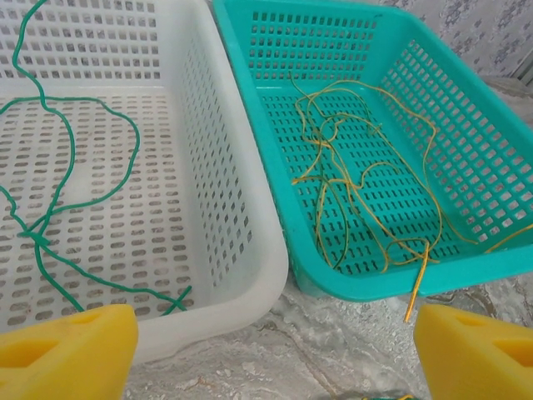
In the photo, does the white basket at (191, 220) sit to the right or to the left of the fingertips?
left

Is your hand currently to the right of the teal basket at (319, 43)?
no

To reach the teal basket at (319, 43) in this image, which way should the white basket at (191, 220) go vertically?
up

